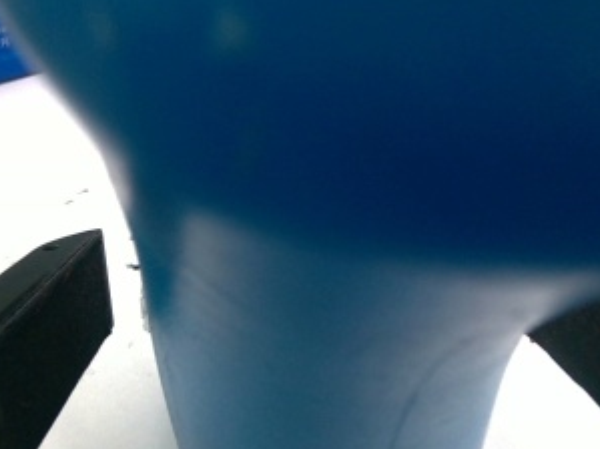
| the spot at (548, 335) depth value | 9.1 cm |
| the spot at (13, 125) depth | 29.1 cm |
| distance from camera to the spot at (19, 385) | 6.1 cm |
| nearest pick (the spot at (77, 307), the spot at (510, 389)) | the spot at (77, 307) |
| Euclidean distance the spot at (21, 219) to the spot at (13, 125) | 11.2 cm |
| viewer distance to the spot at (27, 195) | 23.3 cm |
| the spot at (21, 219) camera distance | 21.9 cm |
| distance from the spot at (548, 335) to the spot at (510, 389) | 8.3 cm |
